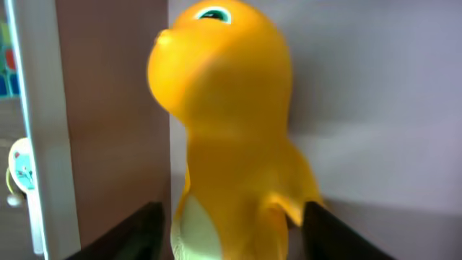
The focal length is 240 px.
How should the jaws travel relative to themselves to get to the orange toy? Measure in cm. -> left 0.3 cm, then up 5.6 cm, then forward 1.2 cm
